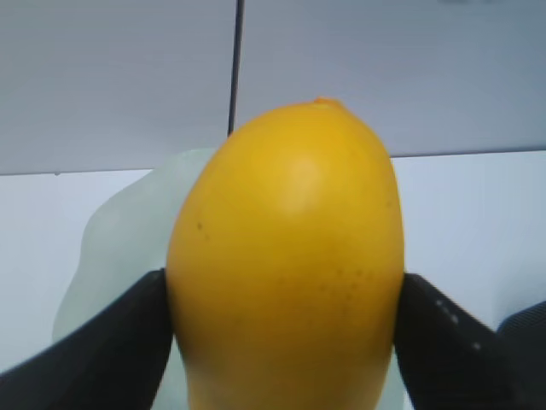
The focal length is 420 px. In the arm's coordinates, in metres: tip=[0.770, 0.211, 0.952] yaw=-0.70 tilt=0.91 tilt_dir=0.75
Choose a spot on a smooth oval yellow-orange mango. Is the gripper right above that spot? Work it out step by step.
Smooth oval yellow-orange mango: pixel (285, 260)
Spot straight below the gripper: (281, 300)
Error right in the picture ≈ -0.006 m
Error up in the picture ≈ -0.002 m
Picture right, in the arm's axes = (cos(yaw), sin(yaw)) = (cos(-0.70), sin(-0.70)) = (0.765, -0.644)
Picture up, in the arm's axes = (-sin(yaw), cos(yaw)) = (0.644, 0.765)
Move = error right * picture right + error up * picture up = -0.006 * (0.765, -0.644) + (-0.002) * (0.644, 0.765) = (-0.006, 0.002) m
Goal = tip + move = (0.770, 0.211) + (-0.006, 0.002) = (0.764, 0.213) m
Distance to move = sqrt((-0.006)^2 + 0.002^2) = 0.006 m
Lined up (within 0.02 m)? 0.006 < 0.02, so yes
